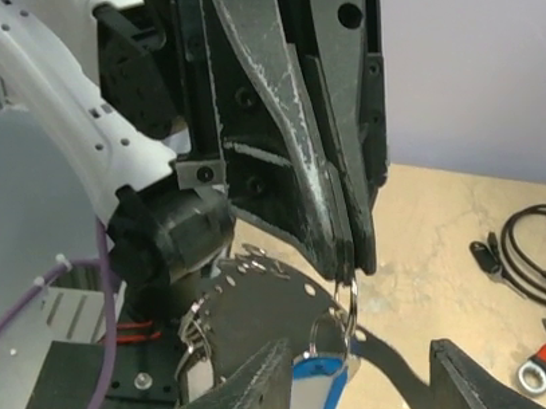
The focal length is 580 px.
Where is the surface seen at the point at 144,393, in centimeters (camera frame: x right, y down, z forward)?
(-10.1, 15.2, 48.3)

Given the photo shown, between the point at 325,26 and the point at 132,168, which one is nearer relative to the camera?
the point at 325,26

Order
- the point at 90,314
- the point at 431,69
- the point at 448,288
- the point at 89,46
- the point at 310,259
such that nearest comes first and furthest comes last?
the point at 310,259 < the point at 89,46 < the point at 90,314 < the point at 448,288 < the point at 431,69

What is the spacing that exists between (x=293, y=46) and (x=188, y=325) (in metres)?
0.367

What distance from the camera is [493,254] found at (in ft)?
2.069

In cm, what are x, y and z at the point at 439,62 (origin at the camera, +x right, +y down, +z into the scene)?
(19.8, -17.0, 67.9)

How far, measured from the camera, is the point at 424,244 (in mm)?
643

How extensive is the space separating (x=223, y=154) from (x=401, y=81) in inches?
21.48

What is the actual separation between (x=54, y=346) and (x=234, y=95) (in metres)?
0.392

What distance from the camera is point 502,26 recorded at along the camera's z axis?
642mm

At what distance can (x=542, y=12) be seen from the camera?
0.625 metres

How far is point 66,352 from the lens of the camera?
20.18 inches

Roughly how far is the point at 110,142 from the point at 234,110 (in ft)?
0.906

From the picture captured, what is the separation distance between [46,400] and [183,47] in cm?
37.6

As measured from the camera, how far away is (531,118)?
0.714 meters

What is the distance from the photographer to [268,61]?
0.551 feet

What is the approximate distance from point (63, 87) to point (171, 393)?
0.249 metres

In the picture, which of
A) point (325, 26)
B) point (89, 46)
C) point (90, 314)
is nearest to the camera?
point (325, 26)

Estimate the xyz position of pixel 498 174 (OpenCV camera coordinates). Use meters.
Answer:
(0.313, -0.042, 0.775)

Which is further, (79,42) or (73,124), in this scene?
(73,124)

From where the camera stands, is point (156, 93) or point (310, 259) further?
point (156, 93)

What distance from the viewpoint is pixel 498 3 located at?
0.625 m

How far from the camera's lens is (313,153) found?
154mm
